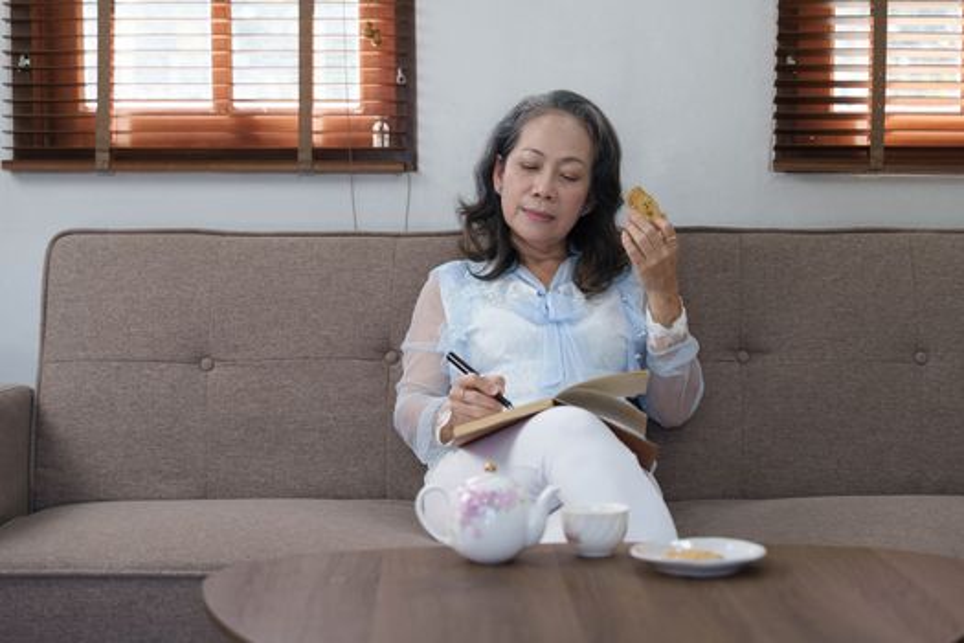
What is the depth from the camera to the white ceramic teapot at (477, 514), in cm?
136.6
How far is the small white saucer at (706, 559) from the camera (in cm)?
134.0
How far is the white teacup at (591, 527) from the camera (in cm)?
138.4
